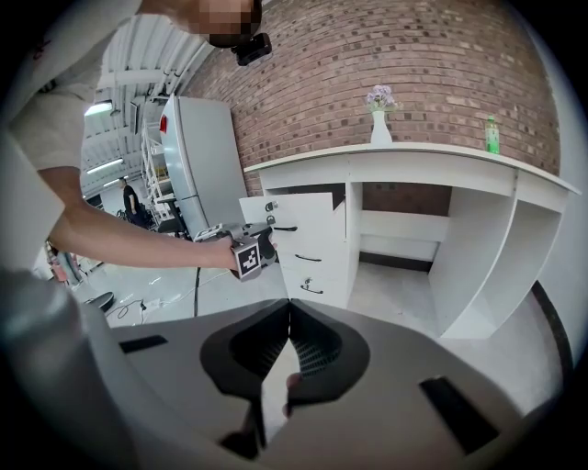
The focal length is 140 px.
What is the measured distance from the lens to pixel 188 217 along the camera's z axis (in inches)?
43.79

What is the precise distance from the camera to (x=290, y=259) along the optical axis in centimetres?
60.6

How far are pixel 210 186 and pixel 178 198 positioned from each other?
1.368 ft

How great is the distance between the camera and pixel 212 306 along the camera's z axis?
2.568 feet

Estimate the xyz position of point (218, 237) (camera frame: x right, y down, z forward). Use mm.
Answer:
(-152, 14, 270)

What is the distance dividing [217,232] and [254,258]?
100 millimetres

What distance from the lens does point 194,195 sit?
918 mm

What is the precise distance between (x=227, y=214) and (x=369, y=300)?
1268 millimetres

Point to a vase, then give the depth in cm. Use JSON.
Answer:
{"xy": [379, 117], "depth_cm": 46.5}

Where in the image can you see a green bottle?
[491, 135]

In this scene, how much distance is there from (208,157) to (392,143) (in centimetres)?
122.2

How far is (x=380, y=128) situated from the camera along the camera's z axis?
486 millimetres

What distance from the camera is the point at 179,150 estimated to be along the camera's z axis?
76.3 centimetres

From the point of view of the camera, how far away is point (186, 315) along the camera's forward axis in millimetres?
709

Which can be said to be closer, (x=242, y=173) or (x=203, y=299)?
(x=203, y=299)

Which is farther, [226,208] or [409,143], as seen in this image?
[226,208]

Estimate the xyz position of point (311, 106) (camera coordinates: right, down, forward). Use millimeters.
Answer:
(135, -826, 748)

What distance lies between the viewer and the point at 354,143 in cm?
73.5

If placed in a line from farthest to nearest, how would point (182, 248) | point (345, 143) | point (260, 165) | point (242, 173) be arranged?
point (242, 173) > point (345, 143) > point (260, 165) > point (182, 248)
